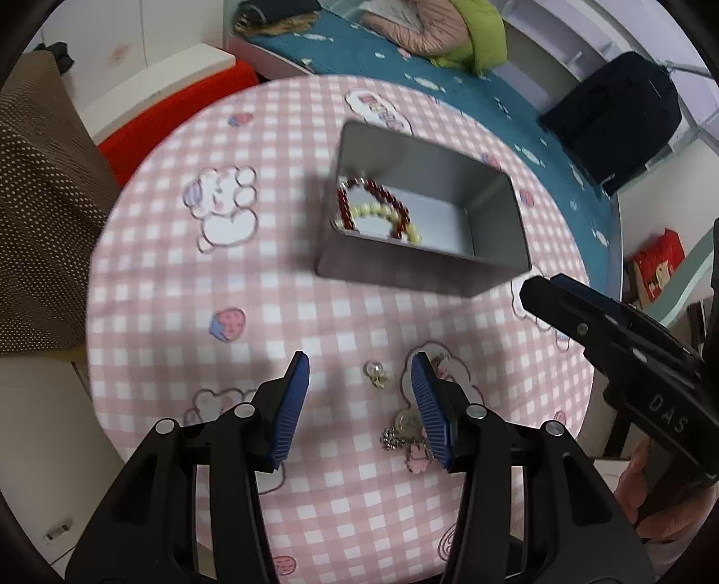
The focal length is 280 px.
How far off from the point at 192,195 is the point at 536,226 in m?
0.373

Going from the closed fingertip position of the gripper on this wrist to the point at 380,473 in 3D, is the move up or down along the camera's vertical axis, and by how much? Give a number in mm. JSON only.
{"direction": "down", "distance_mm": 96}

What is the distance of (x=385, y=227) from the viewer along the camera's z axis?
21.7cm

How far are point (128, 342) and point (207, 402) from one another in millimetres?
74

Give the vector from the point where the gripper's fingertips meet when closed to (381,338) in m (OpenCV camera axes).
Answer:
(0.015, 0.000, 0.064)

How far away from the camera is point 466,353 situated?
20.9cm

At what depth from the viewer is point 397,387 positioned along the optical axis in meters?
0.186

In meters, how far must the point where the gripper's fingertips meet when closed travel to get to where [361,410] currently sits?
0.065

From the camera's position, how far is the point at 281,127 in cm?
22.7

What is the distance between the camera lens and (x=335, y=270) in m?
0.182

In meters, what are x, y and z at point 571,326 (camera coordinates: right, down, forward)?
(0.090, 0.016, 0.092)

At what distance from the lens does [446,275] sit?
0.181 meters

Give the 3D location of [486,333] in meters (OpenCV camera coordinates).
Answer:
(0.110, 0.039, 0.220)

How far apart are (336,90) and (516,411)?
39.2cm

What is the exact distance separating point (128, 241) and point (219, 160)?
0.104m

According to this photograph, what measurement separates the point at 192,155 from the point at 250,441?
240mm

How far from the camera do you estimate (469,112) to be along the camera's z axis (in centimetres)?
82.8

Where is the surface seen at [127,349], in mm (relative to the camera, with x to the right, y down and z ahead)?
(-163, 43, 139)

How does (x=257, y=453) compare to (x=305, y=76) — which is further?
(x=305, y=76)

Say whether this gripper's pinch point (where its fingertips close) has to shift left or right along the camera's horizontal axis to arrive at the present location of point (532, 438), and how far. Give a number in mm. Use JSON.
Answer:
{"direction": "right", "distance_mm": 56}

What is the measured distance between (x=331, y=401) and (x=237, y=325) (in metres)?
0.080

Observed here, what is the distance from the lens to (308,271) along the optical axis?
0.636ft

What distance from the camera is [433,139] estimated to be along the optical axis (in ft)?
0.917

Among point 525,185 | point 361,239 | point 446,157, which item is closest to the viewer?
point 361,239

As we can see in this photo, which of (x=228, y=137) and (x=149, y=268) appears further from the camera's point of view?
(x=228, y=137)

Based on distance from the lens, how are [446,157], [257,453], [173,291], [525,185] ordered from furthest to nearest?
[525,185]
[446,157]
[173,291]
[257,453]

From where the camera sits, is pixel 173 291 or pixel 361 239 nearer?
pixel 361 239
